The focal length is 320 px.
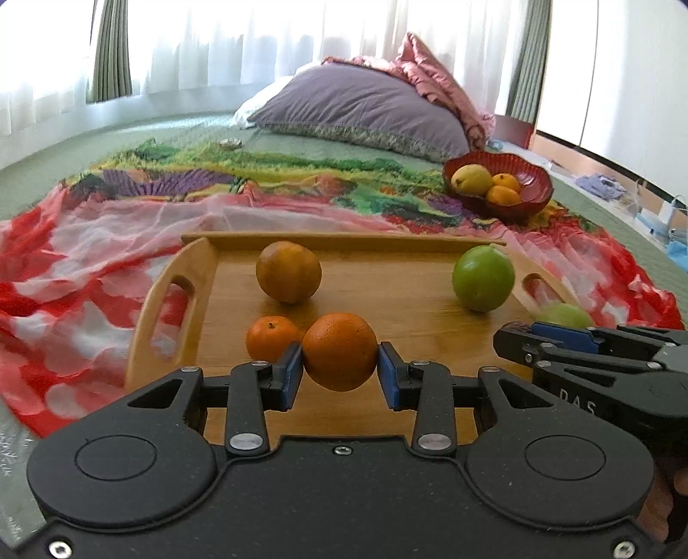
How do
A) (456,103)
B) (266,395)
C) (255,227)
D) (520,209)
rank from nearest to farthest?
(266,395) → (255,227) → (520,209) → (456,103)

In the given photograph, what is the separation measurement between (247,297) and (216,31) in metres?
1.549

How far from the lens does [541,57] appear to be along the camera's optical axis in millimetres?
1188

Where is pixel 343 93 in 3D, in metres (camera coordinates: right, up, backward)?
(0.003, 0.516, -0.840)

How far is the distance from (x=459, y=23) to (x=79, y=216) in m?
1.761

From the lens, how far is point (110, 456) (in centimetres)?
4.5

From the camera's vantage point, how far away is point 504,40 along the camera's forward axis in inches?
48.84

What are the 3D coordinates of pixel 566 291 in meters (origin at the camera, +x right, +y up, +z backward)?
(0.219, -0.021, -0.258)

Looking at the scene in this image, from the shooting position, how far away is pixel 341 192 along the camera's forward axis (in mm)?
475

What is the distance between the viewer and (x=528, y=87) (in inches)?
51.91

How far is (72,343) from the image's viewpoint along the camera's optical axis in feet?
0.552

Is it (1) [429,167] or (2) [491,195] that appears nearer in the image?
(2) [491,195]

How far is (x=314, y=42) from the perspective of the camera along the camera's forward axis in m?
1.239

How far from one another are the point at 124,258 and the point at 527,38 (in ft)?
6.540

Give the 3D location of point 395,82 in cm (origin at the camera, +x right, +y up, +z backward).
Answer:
(16.9, 59.9, -89.0)

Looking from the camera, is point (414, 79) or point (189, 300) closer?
point (189, 300)

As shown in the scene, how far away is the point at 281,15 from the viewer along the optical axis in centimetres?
113.1

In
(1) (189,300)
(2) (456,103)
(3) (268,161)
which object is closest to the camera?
(1) (189,300)

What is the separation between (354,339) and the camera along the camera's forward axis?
0.449ft

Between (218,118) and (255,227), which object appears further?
(218,118)

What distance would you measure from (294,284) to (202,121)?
47.07 inches

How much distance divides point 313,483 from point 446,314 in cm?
23.5

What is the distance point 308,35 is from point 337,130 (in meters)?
0.823
